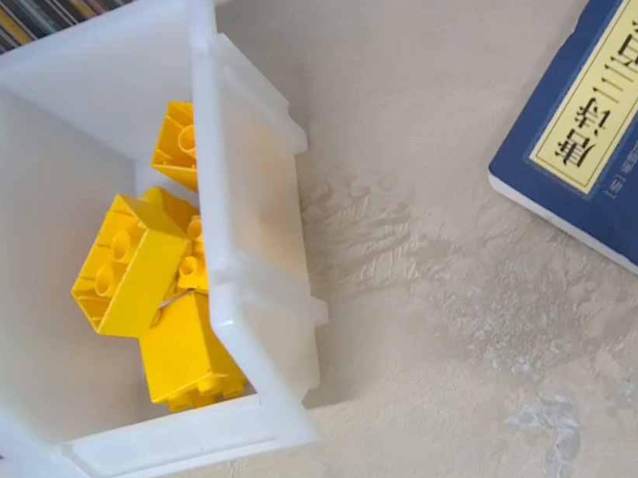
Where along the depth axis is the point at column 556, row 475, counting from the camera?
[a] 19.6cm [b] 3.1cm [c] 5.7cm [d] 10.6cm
[a] 19.6cm
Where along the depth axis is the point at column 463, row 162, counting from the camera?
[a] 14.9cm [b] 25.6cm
[b] 25.6cm
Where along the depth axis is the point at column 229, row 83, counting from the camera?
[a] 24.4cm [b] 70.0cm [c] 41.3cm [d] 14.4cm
[a] 24.4cm
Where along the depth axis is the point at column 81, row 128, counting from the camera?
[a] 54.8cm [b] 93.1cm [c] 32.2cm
[c] 32.2cm
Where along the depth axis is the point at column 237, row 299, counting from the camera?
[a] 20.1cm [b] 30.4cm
[a] 20.1cm
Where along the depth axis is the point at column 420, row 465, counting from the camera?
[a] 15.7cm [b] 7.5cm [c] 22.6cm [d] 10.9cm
[c] 22.6cm
